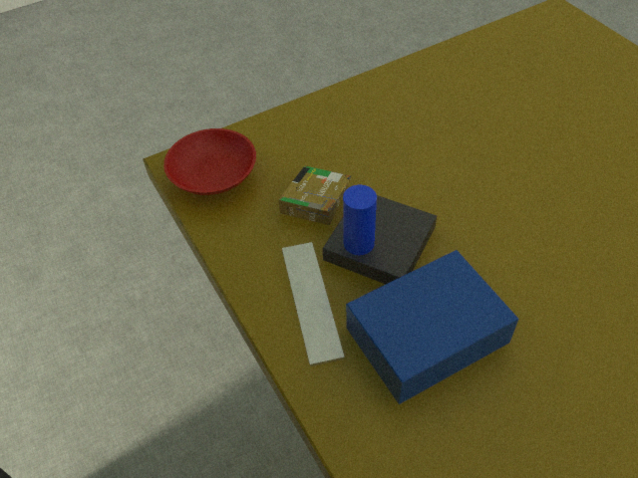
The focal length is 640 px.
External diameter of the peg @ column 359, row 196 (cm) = 2.9
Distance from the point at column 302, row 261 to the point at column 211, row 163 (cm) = 17.0
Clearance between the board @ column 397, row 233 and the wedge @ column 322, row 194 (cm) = 1.4
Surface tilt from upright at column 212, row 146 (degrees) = 51
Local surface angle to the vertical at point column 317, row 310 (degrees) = 90
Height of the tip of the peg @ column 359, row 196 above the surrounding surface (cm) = 6.4
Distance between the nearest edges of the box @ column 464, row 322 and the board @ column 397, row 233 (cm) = 0.9
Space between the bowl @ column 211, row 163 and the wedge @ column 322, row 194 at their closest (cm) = 4.2
